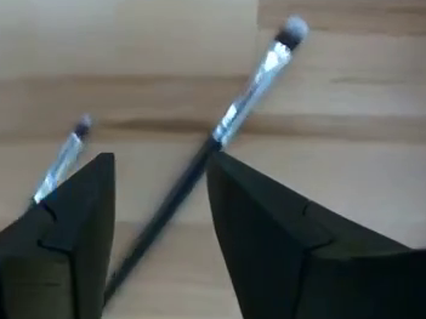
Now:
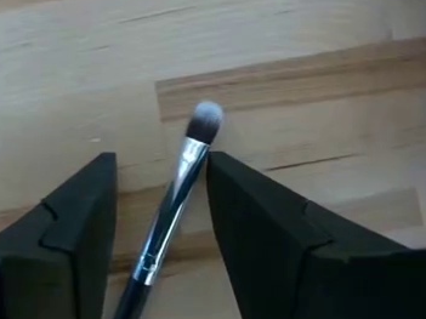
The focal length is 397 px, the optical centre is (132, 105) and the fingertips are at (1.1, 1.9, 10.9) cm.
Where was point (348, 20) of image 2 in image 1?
out of view
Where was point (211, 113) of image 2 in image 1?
[298, 28]
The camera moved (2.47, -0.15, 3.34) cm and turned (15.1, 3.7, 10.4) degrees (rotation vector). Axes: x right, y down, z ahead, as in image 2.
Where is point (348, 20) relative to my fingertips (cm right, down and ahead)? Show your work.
Same point in image 1: out of view, so can't triangulate
Depth ≈ 11.9 cm
Right of the camera = (x - centre x) · depth / focal length = (348 - 132) · 11.9 / 397 = 6.5 cm
Down from the camera = (y - centre y) · depth / focal length = (20 - 105) · 11.9 / 397 = -2.5 cm
Offset = (right, down, depth) - fingertips = (6.5, -2.5, 11.9) - (1.1, 1.9, 10.9) = (5.4, -4.4, 1.0) cm
Between the fingers? no
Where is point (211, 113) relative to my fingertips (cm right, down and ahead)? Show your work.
Same point in image 1: (298, 28)
Lens distortion: small
With the camera's turn undone = (298, 28) rotated by (-15.1, -3.7, -10.4) degrees = (259, 109)
Parallax in x = 259 - 211 = 48 px
Pixels from centre = 259 - 132 = 127 px
Depth = (focal length · move right - pixels from centre · move ahead) / parallax = (397 · 2.47 - 127 · 3.34) / 48 = (980.59 - 424.18) / 48 = 556.41 / 48 = 11.6 cm
Right of the camera = (x - centre x) · depth / focal length = (211 - 132) · 11.6 / 397 = 2.3 cm
Down from the camera = (y - centre y) · depth / focal length = (113 - 105) · 11.6 / 397 = 0.2 cm
Offset = (right, down, depth) - fingertips = (2.3, 0.2, 11.6) - (1.1, 1.9, 10.9) = (1.2, -1.7, 0.7) cm
Between the fingers? maybe
